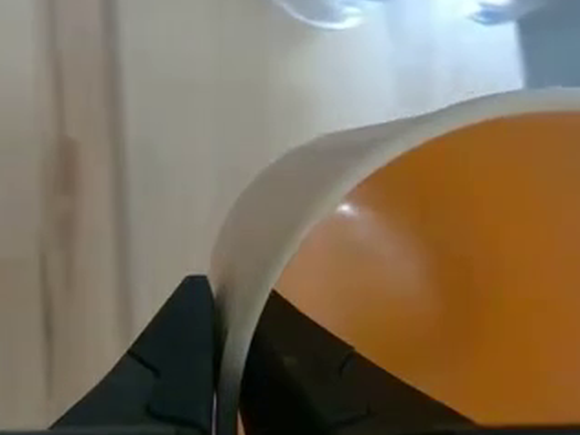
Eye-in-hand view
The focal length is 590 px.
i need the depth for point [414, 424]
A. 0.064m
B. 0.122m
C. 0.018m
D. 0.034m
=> A.
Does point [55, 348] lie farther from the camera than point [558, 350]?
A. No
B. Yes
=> B.
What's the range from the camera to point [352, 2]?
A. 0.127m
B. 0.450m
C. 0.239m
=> C.
